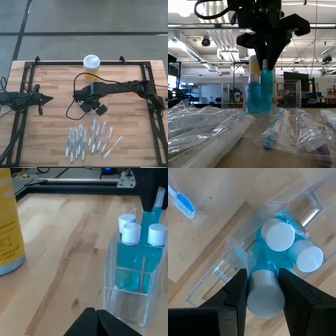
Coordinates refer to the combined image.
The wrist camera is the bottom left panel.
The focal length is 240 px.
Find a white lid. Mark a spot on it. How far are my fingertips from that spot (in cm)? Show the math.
Where the fingertips would meet: at (96, 317), depth ~ 11.0 cm
White lid: at (131, 234), depth ~ 30.8 cm
Ahead = object depth - fingertip depth = 30.8 - 11.0 = 19.8 cm
Right of the fingertips ~ 6.4 cm
Down from the fingertips ~ -7.3 cm
Total distance = sqrt(ahead**2 + right**2 + down**2) = sqrt(19.8**2 + 6.4**2 + (-7.3)**2) = 22.1 cm
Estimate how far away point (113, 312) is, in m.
0.336
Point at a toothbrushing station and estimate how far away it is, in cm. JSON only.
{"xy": [134, 301], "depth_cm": 34.7}
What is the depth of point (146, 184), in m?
0.288
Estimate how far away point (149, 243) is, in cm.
31.2
